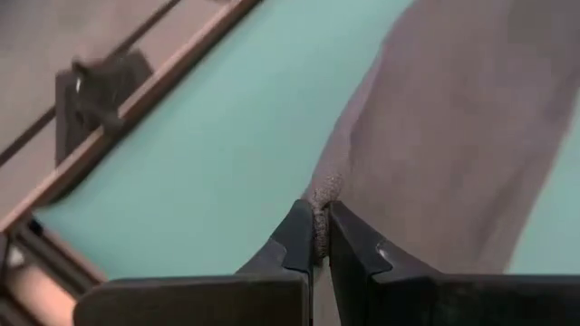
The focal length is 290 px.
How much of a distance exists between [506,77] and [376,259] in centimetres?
37.6

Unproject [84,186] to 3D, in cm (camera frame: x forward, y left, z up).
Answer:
(36.1, 25.8, -2.5)

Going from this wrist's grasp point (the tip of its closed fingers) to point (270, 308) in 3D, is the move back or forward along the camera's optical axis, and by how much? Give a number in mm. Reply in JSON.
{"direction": "back", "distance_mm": 73}

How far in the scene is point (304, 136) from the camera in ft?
1.231

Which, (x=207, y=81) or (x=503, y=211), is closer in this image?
(x=503, y=211)

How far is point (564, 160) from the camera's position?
13.12 inches

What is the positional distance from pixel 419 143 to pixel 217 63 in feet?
1.031

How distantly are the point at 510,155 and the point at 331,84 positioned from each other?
0.758 ft

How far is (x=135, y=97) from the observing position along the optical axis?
41.7 centimetres

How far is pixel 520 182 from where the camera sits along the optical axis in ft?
1.036

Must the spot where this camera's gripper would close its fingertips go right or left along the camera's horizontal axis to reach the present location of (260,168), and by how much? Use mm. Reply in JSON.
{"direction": "left", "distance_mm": 49}

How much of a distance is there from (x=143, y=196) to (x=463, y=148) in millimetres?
365

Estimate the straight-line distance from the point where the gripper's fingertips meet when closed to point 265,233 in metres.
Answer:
0.222

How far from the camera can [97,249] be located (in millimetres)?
323

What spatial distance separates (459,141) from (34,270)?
483mm

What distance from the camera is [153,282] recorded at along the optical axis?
0.117 ft

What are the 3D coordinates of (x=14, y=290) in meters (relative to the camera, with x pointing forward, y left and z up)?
(0.316, 0.303, -0.135)

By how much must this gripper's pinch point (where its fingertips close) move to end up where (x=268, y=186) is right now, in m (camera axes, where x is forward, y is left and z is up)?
(0.236, 0.038, -0.004)

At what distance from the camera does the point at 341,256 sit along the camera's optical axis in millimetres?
78

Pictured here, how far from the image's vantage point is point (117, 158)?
377 millimetres

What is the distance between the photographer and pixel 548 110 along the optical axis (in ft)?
1.107

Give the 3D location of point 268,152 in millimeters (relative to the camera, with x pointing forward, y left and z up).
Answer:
(367, 30, 17)

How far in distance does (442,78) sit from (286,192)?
21.4cm

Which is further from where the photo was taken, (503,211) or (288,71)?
(288,71)
